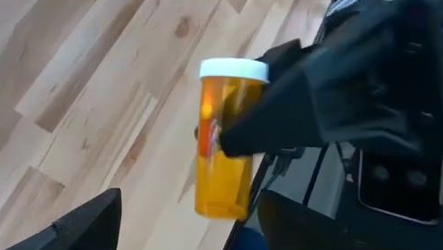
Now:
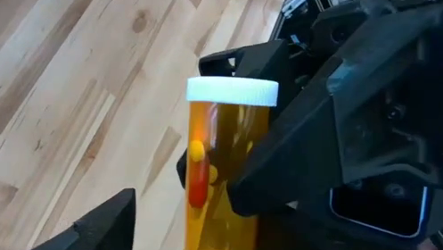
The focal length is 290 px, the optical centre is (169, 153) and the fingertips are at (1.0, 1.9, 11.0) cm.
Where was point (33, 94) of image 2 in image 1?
[83, 95]
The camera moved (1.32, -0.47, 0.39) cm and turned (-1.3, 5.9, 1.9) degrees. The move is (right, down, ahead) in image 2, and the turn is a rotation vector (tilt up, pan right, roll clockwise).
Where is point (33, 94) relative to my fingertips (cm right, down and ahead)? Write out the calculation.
Match in image 1: (83, 95)
Lens distortion: small
Corrected for the turn = (83, 95) rotated by (1.3, -5.9, -1.9) degrees = (47, 89)
Disparity in x = 47 - 33 = 14 px
Pixels from centre = 47 - 169 = -122 px
Depth = (focal length × move right - pixels from centre × move ahead) / disparity = (290 × 1.32 - (-122) × 0.39) / 14 = (382.8 - (-47.58)) / 14 = 430.38 / 14 = 30.7 cm
Right of the camera ≈ -14.6 cm
Down from the camera ≈ -6.3 cm
Offset = (right, down, depth) - fingertips = (-14.6, -6.3, 30.7) - (1.0, 1.9, 11.0) = (-15.6, -8.2, 19.7) cm
Is that point where the fingertips would close? no
